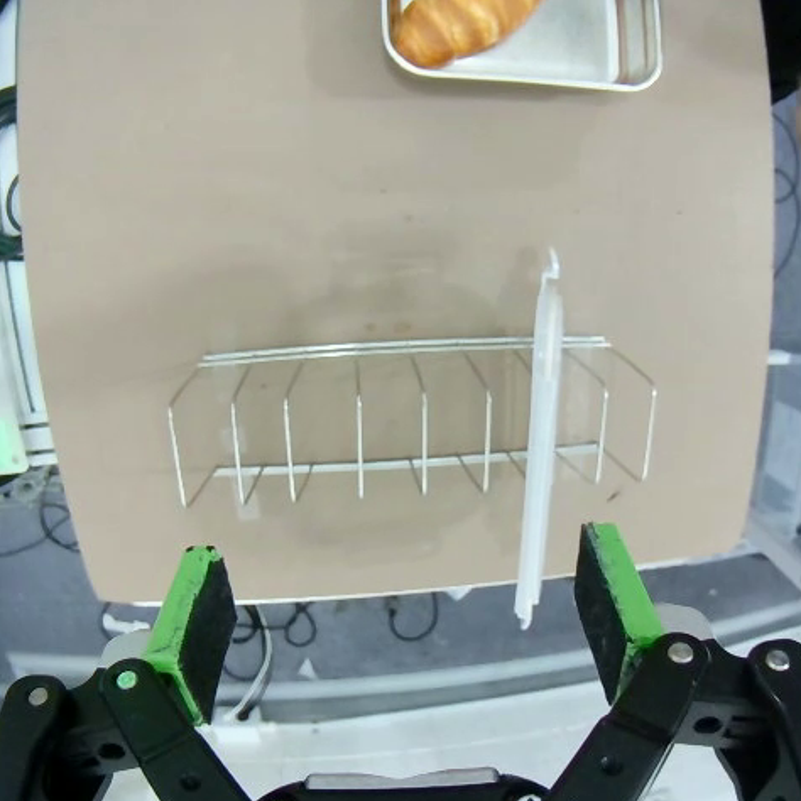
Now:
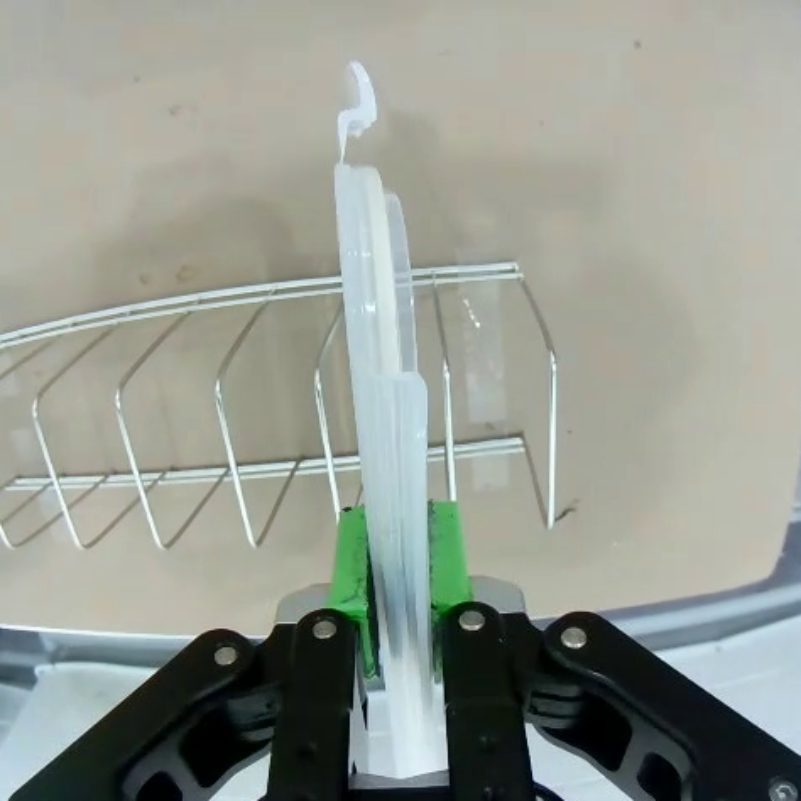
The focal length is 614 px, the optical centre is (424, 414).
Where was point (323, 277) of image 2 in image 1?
[493, 339]
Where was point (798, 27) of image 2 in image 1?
[766, 201]
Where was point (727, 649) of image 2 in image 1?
hidden
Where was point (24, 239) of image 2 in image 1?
[273, 286]
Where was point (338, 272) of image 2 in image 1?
[501, 336]
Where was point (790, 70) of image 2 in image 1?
[758, 228]
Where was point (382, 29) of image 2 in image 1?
[542, 191]
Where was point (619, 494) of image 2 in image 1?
[647, 481]
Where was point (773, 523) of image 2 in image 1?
[736, 505]
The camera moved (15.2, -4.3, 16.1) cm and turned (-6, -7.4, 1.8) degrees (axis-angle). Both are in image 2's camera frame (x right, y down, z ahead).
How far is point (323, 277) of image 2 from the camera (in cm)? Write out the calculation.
In image 1: (493, 339)
Lens distortion: small
Corrected for the turn = (493, 339) rotated by (6, 7.4, -1.8) degrees = (574, 266)
Disparity in x = 574 - 323 = 251 px
Pixels from centre = 574 - 424 = 150 px
Depth = (focal length × move right - pixels from centre × move ahead) / disparity = (614 × 15.2 - 150 × 16.1) / 251 = (9332.8 - 2415) / 251 = 6917.8 / 251 = 27.6 cm
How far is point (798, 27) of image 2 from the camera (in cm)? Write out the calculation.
In image 1: (766, 201)
Lens distortion: too large to triangulate
Estimated depth ≈ 21.7 cm
